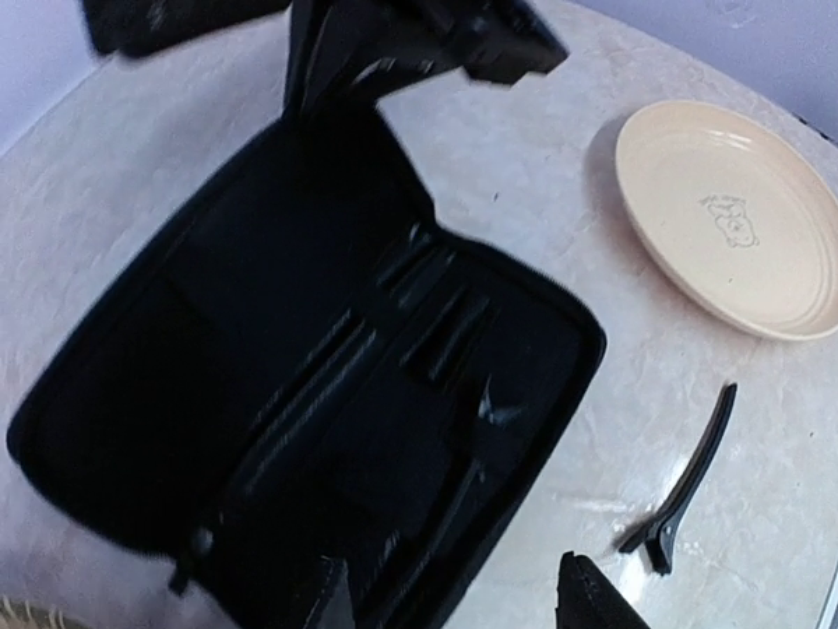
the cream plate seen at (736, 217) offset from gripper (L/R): 20 cm right
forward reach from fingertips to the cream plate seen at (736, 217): 24 cm
